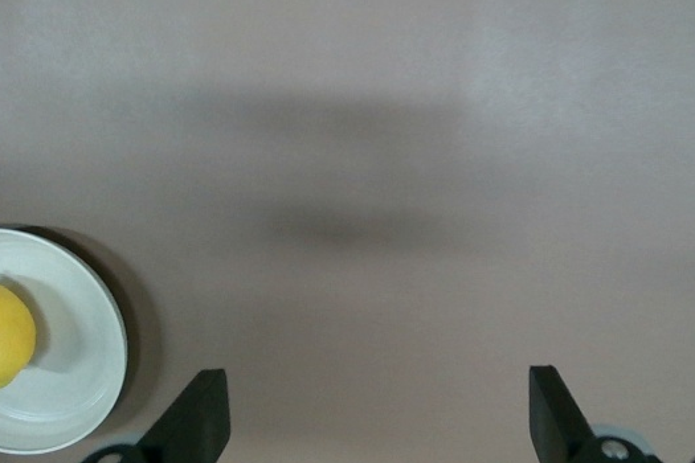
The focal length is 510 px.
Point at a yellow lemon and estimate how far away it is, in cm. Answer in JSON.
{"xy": [4, 337], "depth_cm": 39.1}
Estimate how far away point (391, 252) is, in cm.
40.5
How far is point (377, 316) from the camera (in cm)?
41.6
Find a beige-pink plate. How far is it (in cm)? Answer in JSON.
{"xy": [80, 371], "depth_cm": 43.3}
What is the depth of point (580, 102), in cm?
37.3
